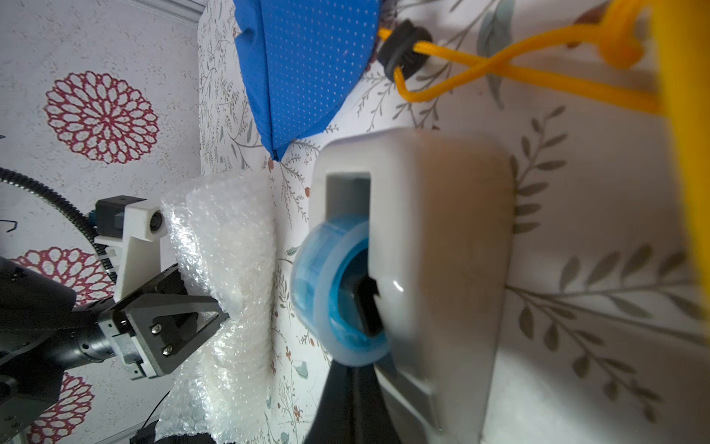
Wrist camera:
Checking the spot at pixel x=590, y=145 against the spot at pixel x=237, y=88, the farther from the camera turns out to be the spot at pixel x=237, y=88.
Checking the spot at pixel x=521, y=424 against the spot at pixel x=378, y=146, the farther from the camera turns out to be the spot at pixel x=521, y=424.
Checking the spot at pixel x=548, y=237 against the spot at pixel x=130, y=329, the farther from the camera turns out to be the spot at pixel x=130, y=329.
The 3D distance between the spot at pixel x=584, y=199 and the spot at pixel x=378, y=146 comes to 6.1 cm.
